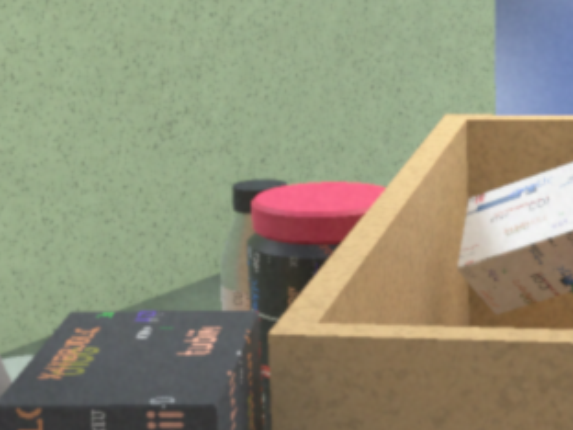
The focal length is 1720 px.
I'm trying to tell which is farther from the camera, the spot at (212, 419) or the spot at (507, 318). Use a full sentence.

Of the spot at (212, 419) and the spot at (507, 318), the one with the larger depth is the spot at (507, 318).

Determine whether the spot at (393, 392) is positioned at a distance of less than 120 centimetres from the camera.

Yes.

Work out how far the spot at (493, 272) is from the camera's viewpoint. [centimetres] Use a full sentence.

In camera coordinates, the spot at (493, 272) has a depth of 76.3 centimetres.

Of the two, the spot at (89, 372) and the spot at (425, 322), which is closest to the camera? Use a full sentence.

Of the spot at (89, 372) and the spot at (425, 322), the shallower in depth is the spot at (89, 372).

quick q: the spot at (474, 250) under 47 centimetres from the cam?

No.

